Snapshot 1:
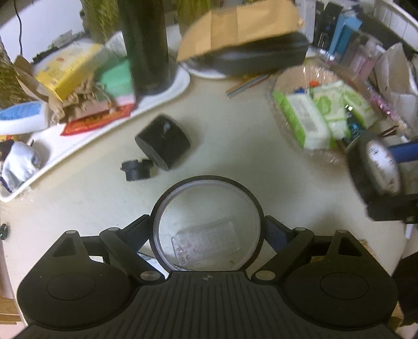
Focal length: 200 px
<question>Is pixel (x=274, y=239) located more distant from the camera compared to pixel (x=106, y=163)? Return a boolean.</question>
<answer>False</answer>
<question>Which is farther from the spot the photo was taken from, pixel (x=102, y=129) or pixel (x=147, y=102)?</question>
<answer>Pixel (x=147, y=102)</answer>
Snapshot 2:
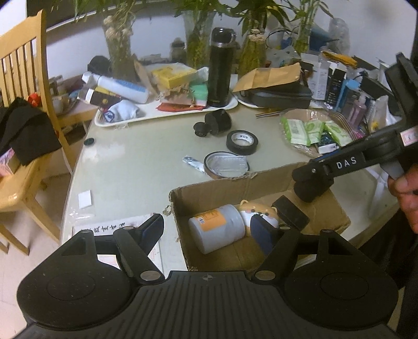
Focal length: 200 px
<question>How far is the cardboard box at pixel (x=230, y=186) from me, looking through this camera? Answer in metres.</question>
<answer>0.286 m</answer>
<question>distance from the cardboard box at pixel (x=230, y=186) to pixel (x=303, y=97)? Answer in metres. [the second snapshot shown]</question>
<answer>0.422 m</answer>
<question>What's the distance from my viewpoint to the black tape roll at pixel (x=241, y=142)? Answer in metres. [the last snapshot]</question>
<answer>0.454 m</answer>
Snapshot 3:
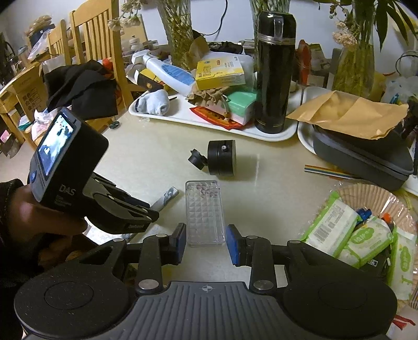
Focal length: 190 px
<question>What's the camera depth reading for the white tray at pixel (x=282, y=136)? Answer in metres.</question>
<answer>0.352 m</answer>
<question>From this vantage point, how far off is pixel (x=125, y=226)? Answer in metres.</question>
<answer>0.178 m</answer>
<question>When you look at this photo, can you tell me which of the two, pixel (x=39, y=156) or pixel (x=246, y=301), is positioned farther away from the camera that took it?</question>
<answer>Pixel (x=39, y=156)</answer>
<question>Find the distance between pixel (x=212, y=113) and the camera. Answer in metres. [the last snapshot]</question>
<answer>0.429 m</answer>
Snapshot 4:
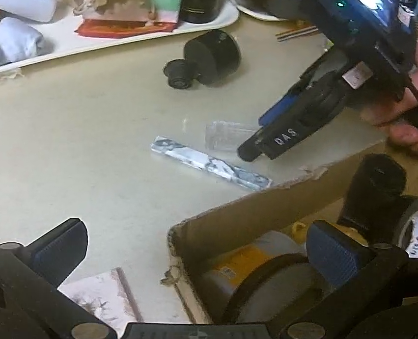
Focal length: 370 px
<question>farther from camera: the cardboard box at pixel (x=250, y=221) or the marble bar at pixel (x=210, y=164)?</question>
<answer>The marble bar</answer>
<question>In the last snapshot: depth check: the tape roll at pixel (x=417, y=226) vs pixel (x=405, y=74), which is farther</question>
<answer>The tape roll at pixel (x=417, y=226)</answer>
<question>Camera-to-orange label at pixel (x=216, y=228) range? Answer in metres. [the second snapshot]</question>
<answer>0.239 m</answer>
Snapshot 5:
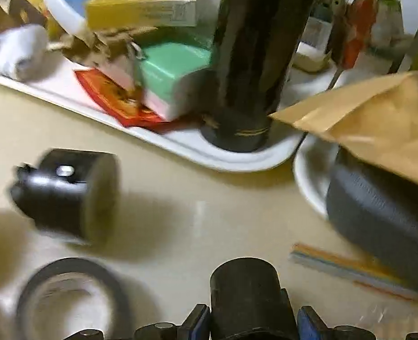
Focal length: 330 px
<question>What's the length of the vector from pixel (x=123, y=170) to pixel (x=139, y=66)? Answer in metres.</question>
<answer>0.089 m</answer>
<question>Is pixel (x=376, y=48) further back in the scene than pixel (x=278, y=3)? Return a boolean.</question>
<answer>True</answer>
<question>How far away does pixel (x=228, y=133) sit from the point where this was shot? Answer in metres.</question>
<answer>0.277 m</answer>
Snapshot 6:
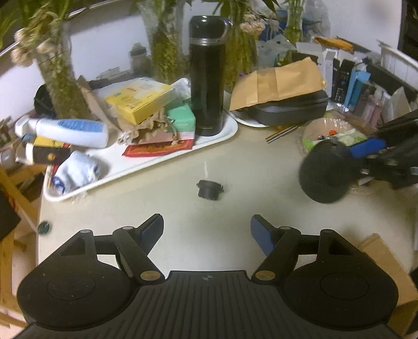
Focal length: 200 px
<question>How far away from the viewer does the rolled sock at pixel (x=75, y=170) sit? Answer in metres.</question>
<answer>0.284 m</answer>
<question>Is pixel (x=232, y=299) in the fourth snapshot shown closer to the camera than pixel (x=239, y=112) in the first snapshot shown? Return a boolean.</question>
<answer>True</answer>
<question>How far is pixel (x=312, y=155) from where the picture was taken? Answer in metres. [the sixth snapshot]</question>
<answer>0.166 m</answer>
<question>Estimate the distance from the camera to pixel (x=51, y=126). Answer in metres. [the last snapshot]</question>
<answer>0.290 m</answer>
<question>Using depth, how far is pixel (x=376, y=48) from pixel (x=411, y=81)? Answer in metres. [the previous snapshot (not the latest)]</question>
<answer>0.451 m</answer>
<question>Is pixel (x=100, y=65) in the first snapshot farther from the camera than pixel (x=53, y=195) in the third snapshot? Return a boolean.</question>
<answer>True</answer>
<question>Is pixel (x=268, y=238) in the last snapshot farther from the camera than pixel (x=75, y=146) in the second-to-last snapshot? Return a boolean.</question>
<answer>False</answer>
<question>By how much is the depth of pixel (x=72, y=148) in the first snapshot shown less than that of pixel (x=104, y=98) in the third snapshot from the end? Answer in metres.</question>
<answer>0.159 m</answer>
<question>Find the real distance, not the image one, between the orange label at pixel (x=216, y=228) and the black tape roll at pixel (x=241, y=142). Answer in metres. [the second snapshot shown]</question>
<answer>0.268 m</answer>
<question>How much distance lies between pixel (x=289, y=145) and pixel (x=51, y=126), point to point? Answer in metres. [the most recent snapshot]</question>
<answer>0.503 m</answer>
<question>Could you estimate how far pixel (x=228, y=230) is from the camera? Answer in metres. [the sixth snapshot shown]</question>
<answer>0.259 m</answer>
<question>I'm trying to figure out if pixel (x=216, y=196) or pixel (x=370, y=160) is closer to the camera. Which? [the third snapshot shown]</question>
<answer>Pixel (x=216, y=196)</answer>
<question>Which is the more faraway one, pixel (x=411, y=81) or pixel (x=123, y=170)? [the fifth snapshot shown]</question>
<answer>Pixel (x=123, y=170)</answer>
